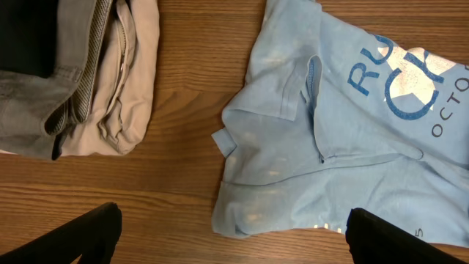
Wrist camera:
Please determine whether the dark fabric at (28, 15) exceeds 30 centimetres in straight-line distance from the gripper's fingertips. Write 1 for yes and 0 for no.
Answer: 0
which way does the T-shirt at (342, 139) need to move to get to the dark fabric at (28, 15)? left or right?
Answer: Left
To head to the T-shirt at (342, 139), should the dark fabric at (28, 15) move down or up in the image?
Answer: Down
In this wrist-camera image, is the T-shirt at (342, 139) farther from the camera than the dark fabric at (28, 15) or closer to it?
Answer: Farther
